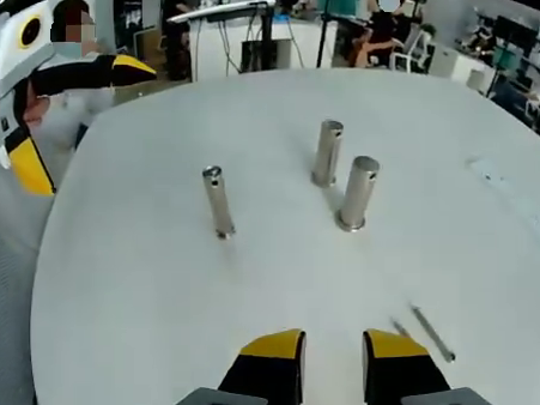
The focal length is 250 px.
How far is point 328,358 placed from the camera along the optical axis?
0.429 ft

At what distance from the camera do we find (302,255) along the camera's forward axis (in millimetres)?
187

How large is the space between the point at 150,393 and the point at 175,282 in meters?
0.09

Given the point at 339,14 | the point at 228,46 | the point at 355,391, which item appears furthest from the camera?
the point at 228,46

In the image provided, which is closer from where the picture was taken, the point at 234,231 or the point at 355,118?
the point at 234,231

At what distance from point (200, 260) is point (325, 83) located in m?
0.44

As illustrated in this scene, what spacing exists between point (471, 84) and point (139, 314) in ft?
12.36

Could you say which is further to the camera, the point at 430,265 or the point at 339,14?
the point at 339,14

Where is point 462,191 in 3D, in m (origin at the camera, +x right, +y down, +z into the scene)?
(0.225, -0.017, 0.236)

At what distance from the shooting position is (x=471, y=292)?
5.82 inches

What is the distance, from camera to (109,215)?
0.743 ft

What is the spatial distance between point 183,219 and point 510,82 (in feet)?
15.54

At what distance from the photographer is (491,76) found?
2117mm

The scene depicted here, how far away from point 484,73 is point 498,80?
415 millimetres

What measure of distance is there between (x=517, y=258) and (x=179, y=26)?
3.89 metres

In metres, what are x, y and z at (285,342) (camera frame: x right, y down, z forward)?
(0.004, 0.055, 0.090)

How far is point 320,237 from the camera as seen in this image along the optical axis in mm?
199

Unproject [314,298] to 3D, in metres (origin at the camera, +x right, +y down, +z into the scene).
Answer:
(0.029, 0.065, 0.161)

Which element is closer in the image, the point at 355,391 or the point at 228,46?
the point at 355,391

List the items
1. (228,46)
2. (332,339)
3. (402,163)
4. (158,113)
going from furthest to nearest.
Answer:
(228,46), (158,113), (402,163), (332,339)

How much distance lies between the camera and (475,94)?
0.61 metres

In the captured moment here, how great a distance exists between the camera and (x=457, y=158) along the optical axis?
28.7cm

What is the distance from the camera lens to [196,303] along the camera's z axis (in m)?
0.16
